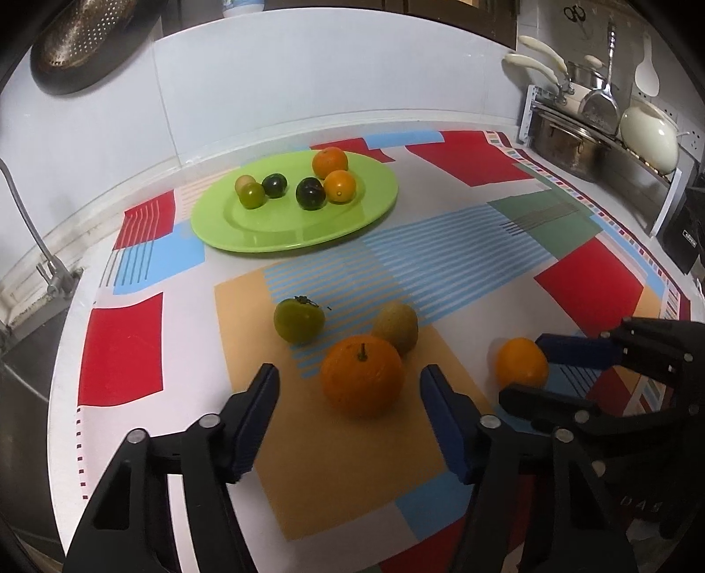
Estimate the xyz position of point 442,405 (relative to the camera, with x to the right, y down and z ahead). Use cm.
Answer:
(3.2, 3.7, 8.4)

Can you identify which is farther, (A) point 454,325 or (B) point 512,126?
(B) point 512,126

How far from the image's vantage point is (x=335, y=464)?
4.47 inches

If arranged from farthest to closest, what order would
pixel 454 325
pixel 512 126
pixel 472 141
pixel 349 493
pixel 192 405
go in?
1. pixel 512 126
2. pixel 472 141
3. pixel 454 325
4. pixel 192 405
5. pixel 349 493

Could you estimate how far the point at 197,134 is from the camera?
277 millimetres

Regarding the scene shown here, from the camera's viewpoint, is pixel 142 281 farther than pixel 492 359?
Yes

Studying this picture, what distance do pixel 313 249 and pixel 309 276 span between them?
0.032 m

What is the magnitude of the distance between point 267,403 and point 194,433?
35mm

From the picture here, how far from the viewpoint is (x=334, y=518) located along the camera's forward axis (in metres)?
0.095

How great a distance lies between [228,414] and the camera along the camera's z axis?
0.077m

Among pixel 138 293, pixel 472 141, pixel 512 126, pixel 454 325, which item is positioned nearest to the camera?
pixel 454 325

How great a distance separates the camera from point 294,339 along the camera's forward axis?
148mm

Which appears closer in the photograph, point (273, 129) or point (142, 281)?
point (142, 281)

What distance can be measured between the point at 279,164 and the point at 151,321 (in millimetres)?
249

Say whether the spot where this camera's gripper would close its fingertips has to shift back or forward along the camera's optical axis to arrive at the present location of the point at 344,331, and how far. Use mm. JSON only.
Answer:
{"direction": "forward", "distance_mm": 35}

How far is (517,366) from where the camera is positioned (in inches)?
4.58

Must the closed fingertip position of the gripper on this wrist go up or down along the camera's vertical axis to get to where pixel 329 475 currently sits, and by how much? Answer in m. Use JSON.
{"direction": "down", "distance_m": 0.050}

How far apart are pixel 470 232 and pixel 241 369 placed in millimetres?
222

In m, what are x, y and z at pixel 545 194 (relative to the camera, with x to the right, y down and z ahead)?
(0.292, -0.156, 0.302)

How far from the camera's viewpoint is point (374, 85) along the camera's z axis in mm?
325

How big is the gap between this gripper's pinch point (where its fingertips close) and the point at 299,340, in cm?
3.6

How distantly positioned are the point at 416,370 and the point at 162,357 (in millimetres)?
167

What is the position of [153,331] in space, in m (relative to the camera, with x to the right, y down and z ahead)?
(-0.149, 0.024, 0.166)

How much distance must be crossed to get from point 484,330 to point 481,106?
1.725 feet

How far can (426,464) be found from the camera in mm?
111

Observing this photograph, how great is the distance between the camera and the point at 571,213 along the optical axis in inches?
10.68

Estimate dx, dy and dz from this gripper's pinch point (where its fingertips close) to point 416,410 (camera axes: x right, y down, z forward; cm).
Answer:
(3.5, 2.3, 0.0)
